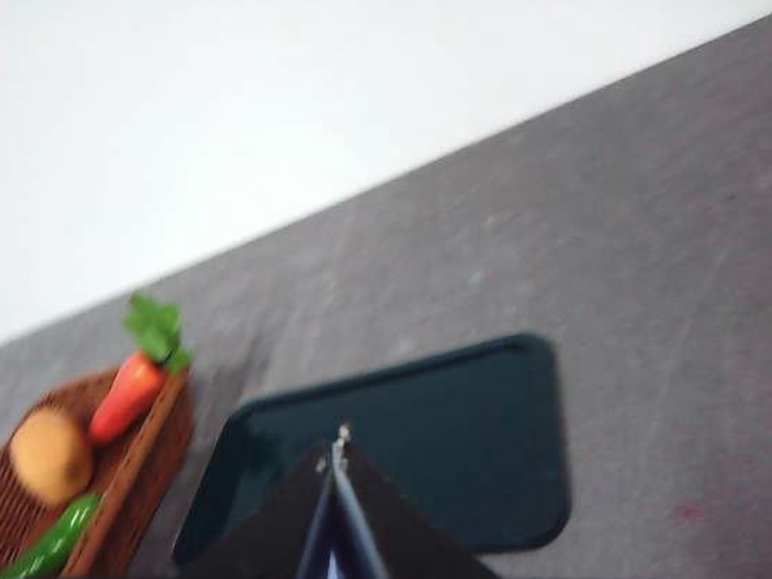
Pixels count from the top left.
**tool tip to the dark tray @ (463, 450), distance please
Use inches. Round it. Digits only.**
11

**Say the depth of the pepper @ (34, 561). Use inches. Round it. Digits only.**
18

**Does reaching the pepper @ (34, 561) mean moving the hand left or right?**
left

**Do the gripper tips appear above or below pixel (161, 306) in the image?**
below

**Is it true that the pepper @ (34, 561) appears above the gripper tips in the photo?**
no

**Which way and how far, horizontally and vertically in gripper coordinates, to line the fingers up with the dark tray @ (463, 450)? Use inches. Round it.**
right by 3 and down by 5

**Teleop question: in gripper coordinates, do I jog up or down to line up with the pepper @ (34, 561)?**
down

